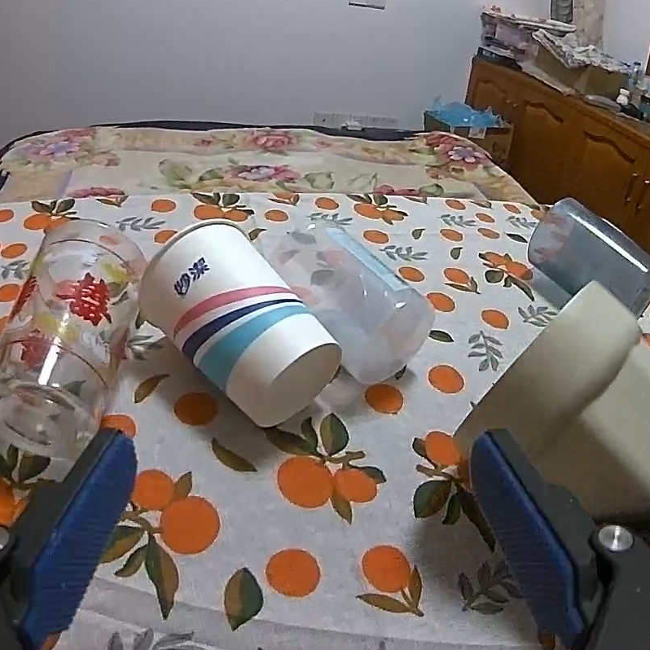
(1) After the striped paper cup seen at [241, 322] and the blue translucent cup seen at [595, 265] trade places, the striped paper cup seen at [241, 322] ends up on which side of where it started in the image, right or left? Format: JSON
Solution: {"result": "right"}
(2) If every pixel's x is replaced by image width minus x, does the blue translucent cup seen at [595, 265] then sit to the right or left of the striped paper cup seen at [241, 322]? Format: JSON
Solution: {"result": "left"}
